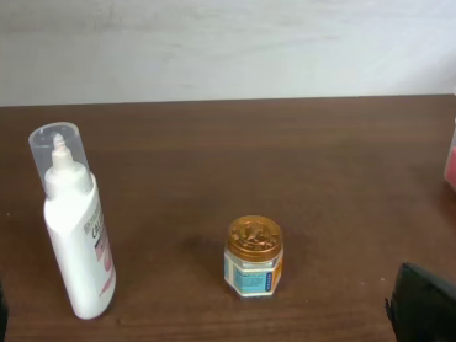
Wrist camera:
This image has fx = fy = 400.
Question: Coming at the bottle seen at <73, 210> from the side opposite the jar: is that the left or right in the camera image?
Answer: left

Question: Were the bottle seen at <73, 210> swapped with the jar, would the bottle seen at <73, 210> move toward the left side of the frame?
Answer: no

